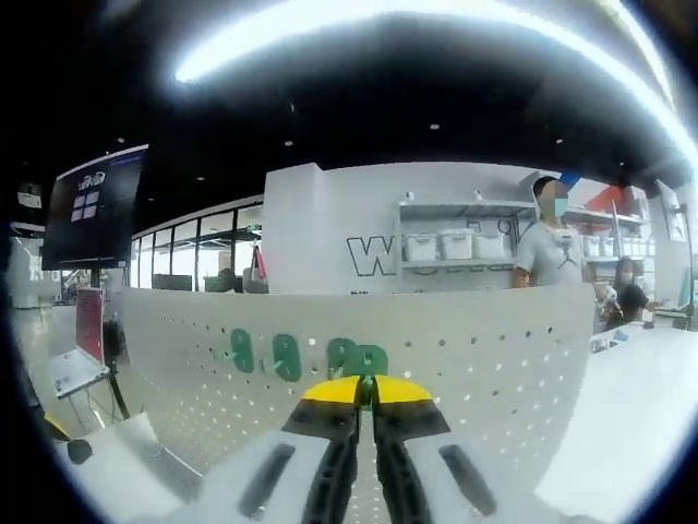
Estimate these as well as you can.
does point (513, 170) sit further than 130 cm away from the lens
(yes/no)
yes
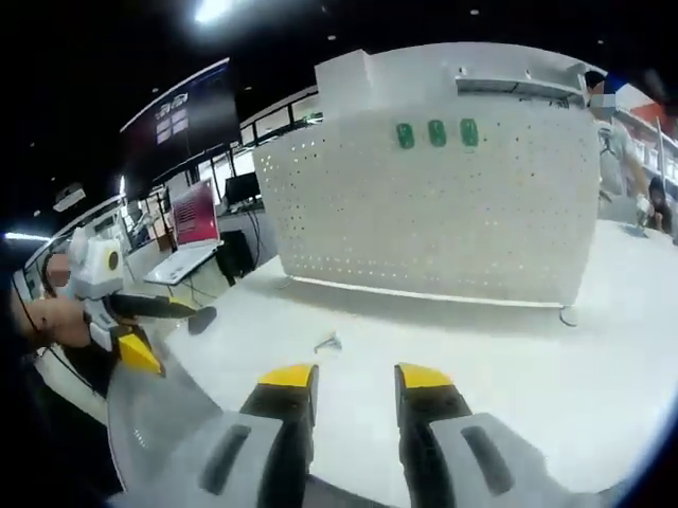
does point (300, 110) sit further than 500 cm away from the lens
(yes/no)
no
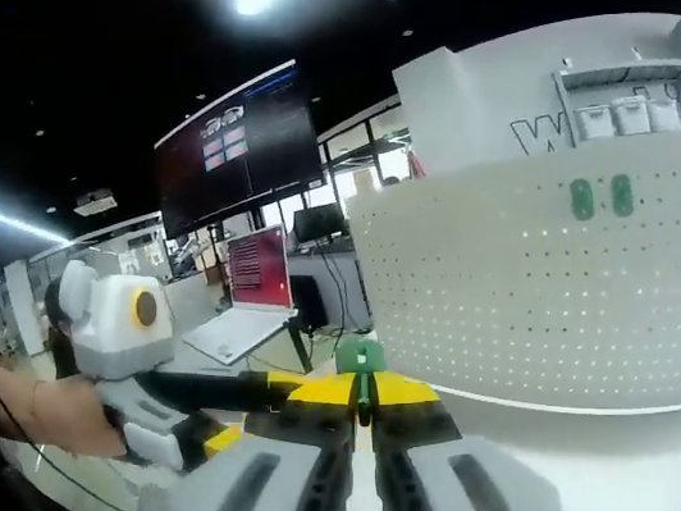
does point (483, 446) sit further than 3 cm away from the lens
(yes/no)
yes
